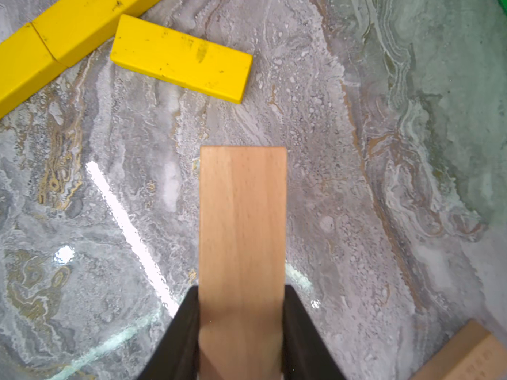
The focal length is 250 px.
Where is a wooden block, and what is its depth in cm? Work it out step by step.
Position in the image: (241, 173)
Edge pixels: (199, 265), (284, 266)
Apparent size = sqrt((284 - 199)^2 + (266 - 265)^2) = 85 px
Physical size ≈ 2.9 cm
Distance = focal length * physical size / apparent size = 250 * 2.9 / 85 = 8.5 cm
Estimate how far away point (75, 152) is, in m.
0.177
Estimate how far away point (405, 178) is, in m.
0.174
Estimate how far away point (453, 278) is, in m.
0.174
